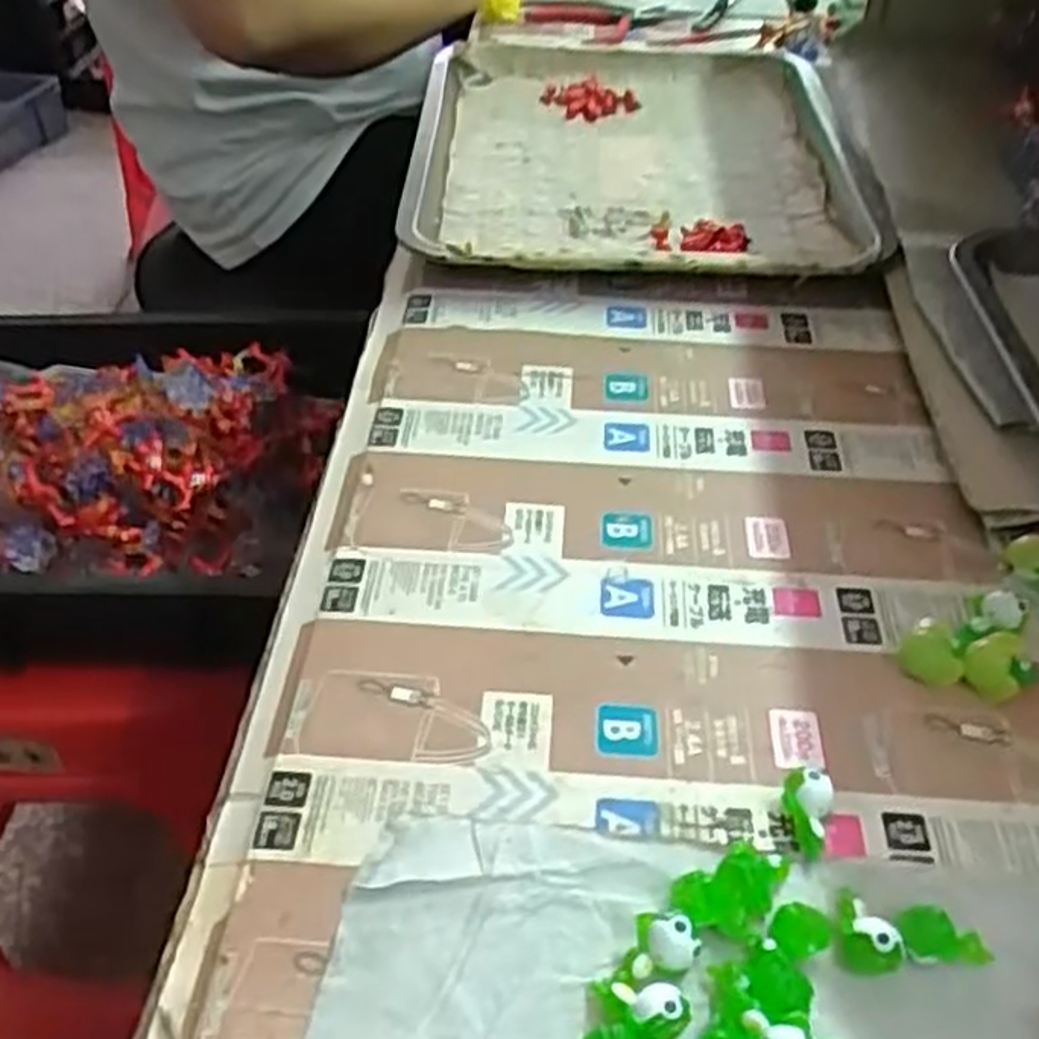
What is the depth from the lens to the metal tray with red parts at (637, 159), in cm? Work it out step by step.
Edge pixels: (396, 218), (880, 231)
True size across the view ≈ 29.2 cm
Apparent size = √((880 − 396)² + (231 − 218)²) = 484 px
Focal length ≈ 1060 px
Depth = focal length × true size / apparent size = 1060 × 29.2 / 484 = 64.0 cm
